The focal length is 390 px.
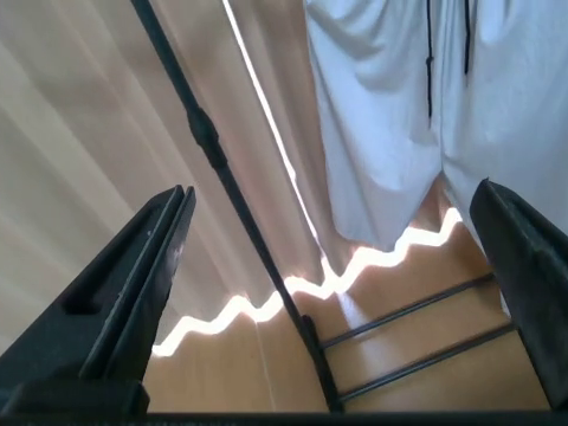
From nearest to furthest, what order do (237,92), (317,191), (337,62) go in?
(337,62) < (237,92) < (317,191)

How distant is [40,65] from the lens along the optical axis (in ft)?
2.447

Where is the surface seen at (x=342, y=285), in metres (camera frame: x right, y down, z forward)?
(0.196, 0.242, 1.280)

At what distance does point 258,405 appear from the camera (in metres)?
1.107

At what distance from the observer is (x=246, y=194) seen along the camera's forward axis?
107.2 cm

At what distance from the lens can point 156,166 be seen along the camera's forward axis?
97.3 cm

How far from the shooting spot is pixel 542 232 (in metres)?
0.127

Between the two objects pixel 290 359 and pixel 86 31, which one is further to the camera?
pixel 290 359

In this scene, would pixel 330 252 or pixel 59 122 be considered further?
pixel 330 252

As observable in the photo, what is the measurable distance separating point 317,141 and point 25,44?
625 mm

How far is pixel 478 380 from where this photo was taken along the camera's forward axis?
962mm

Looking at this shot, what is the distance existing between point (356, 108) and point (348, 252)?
644 millimetres

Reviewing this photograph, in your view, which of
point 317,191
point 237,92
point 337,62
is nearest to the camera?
point 337,62

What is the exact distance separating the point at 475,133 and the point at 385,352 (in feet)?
2.432

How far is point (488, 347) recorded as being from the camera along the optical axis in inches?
39.79

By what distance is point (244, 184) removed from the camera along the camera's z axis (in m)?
1.045

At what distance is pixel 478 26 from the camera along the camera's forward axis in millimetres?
463

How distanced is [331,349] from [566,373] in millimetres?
1103

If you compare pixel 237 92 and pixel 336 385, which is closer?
pixel 237 92

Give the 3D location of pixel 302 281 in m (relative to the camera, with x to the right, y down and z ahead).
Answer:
(0.064, 0.230, 1.311)

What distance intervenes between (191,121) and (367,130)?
13.11 inches

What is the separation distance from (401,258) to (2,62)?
1140mm

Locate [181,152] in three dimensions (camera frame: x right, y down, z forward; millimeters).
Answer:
(-237, -142, 916)
